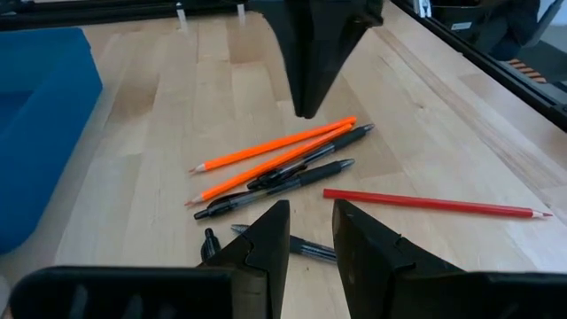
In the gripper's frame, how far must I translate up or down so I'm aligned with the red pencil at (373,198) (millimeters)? Shift 50 mm down.
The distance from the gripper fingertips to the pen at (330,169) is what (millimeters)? That's about 140 mm.
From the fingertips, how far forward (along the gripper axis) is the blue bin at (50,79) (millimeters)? Looks like 155 mm.
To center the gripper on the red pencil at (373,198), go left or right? The answer is right.
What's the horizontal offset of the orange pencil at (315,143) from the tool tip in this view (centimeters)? 1.7 cm right, roughly.
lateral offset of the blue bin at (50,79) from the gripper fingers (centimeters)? Close to 21.3 cm left.
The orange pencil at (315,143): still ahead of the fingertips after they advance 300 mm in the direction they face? nope
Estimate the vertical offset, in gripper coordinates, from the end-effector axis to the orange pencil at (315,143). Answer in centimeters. You'd move 2.0 cm down.
